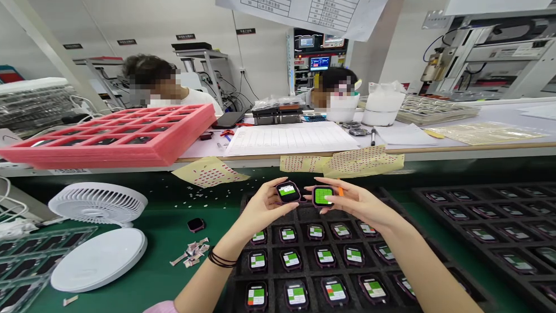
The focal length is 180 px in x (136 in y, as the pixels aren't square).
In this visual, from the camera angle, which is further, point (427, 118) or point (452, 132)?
point (427, 118)

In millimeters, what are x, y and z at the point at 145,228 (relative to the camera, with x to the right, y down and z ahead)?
(-365, 262, 476)

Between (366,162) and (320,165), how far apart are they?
11.0 centimetres

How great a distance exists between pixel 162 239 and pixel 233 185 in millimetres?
295

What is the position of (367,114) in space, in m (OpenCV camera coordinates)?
(0.267, -0.165, 0.541)

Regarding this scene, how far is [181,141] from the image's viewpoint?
419mm

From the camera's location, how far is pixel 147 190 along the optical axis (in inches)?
26.16

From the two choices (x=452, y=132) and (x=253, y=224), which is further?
(x=452, y=132)

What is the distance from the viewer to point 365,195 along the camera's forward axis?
0.919 feet

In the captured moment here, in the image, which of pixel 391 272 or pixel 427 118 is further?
pixel 427 118

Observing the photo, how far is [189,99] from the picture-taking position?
1.133 meters

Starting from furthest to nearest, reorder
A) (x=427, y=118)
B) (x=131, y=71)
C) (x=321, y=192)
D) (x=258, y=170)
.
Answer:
(x=131, y=71) > (x=258, y=170) > (x=427, y=118) > (x=321, y=192)

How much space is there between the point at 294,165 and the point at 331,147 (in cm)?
10.1

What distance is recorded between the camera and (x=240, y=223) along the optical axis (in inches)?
10.28

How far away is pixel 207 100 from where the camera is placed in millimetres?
1183

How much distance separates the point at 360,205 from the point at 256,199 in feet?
0.525

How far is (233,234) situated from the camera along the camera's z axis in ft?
0.834

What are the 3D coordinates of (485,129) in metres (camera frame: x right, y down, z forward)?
(0.549, -0.095, 0.484)

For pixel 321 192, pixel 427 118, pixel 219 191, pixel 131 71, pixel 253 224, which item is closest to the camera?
pixel 253 224

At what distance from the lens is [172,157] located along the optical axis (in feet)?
1.292

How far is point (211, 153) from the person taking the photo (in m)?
0.417

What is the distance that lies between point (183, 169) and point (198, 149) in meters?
0.073

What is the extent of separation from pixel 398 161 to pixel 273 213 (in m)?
0.334
